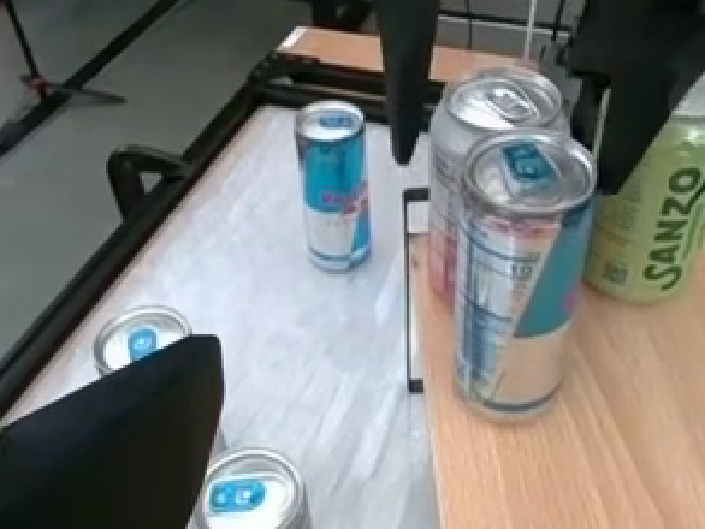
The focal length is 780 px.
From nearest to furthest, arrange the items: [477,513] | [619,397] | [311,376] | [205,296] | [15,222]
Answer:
[477,513], [619,397], [311,376], [205,296], [15,222]

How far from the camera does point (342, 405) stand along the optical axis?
562mm

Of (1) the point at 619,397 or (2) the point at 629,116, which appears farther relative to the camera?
(1) the point at 619,397

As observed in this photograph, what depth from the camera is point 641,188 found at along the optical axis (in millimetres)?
359

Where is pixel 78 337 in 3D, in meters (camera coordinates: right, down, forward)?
(-0.209, 0.056, 0.622)

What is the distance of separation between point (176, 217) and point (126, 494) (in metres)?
0.65

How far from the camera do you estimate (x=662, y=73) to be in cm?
26.3

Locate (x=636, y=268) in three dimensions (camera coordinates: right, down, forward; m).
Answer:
(0.148, 0.002, 0.394)

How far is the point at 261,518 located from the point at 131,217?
1.340 ft

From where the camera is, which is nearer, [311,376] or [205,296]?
[311,376]

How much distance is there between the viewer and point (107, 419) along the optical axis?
8.2 cm

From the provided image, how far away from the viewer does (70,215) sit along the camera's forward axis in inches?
80.89

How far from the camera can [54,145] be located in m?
2.28

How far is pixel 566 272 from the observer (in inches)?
12.02

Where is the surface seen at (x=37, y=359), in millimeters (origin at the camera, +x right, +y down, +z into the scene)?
(-230, 69, 600)

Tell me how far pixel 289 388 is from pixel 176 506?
1.587 feet

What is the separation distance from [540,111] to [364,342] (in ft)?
0.98

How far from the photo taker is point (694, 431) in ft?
1.17

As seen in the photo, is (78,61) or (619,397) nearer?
(619,397)

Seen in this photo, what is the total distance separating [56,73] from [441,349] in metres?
2.47

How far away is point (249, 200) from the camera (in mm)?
728

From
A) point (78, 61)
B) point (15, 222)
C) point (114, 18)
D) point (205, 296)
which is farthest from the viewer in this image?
point (114, 18)

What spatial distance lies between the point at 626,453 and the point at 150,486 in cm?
30.8
